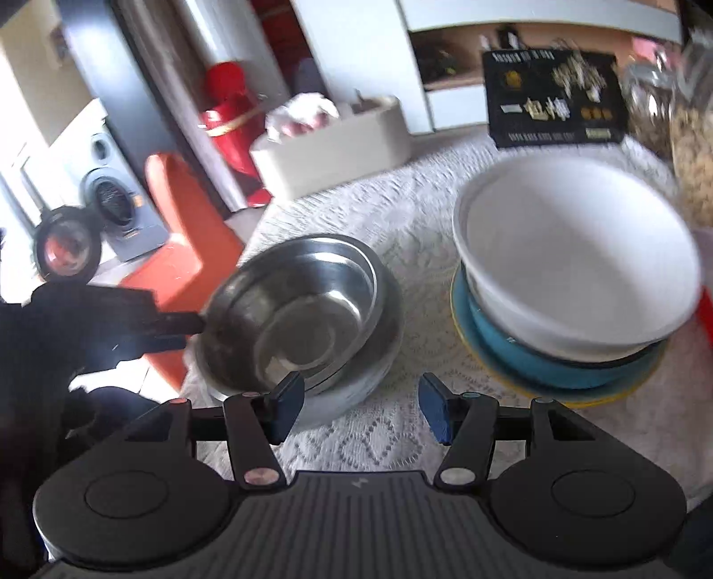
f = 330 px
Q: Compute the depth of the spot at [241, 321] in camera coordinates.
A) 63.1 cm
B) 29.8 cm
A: B
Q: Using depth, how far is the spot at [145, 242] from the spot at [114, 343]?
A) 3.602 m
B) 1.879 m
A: B
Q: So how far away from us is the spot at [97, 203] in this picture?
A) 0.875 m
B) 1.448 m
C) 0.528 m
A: B
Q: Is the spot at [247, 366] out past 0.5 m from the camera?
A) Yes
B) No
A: B
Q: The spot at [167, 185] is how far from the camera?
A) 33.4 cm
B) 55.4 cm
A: B
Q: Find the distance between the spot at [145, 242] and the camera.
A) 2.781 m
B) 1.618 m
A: B
